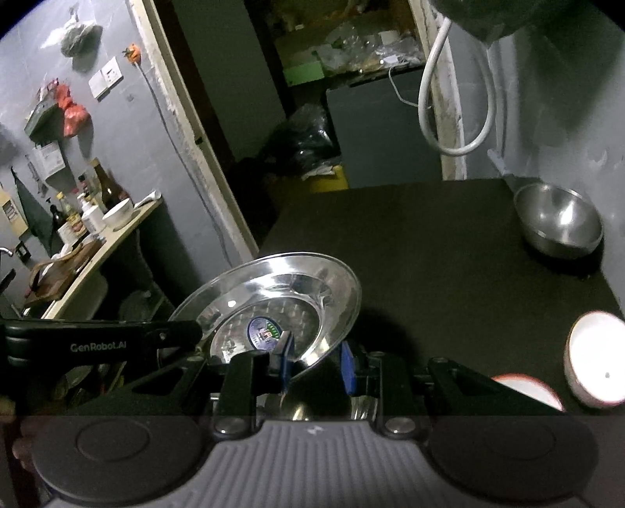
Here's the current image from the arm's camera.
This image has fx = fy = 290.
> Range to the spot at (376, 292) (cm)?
Depth: 31.5 centimeters.
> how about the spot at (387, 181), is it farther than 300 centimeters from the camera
nope
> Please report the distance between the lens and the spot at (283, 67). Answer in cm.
Roughly 155.3 centimeters.
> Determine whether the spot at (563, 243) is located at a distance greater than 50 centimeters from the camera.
nope
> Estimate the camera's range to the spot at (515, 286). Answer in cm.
Depth: 25.8 centimeters.
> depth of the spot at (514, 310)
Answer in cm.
Its depth is about 23.9 centimeters.
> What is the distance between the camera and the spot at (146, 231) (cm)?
Estimated at 104.3 centimeters.
